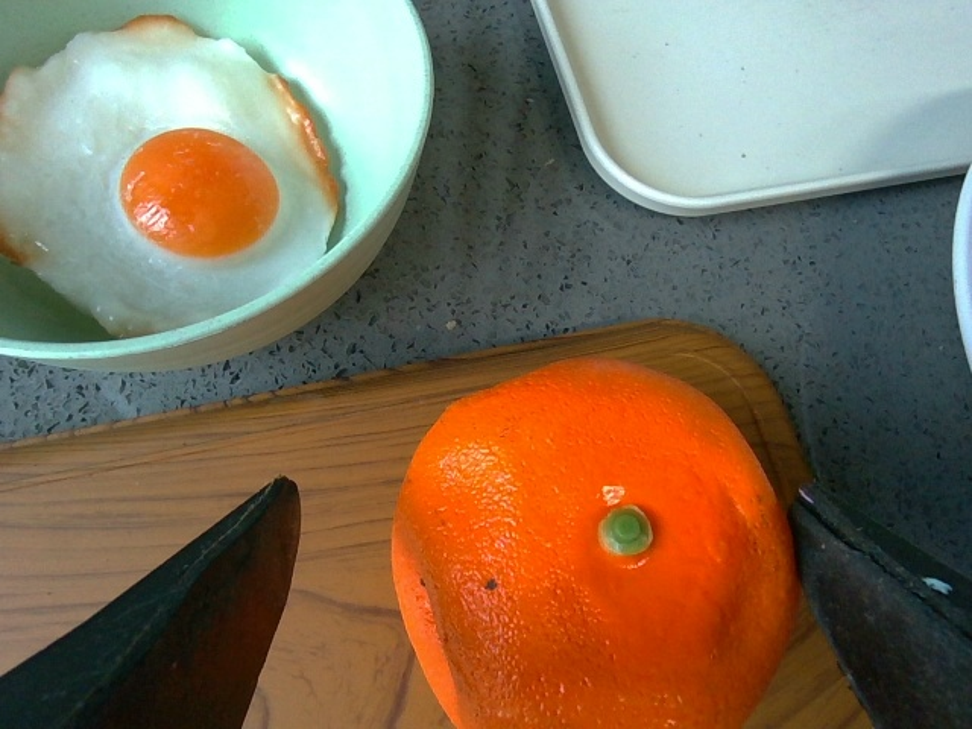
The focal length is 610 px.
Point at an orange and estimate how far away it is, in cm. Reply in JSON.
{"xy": [596, 570], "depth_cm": 8.5}
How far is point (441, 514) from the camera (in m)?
0.09
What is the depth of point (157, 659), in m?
0.06
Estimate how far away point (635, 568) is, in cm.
8.5
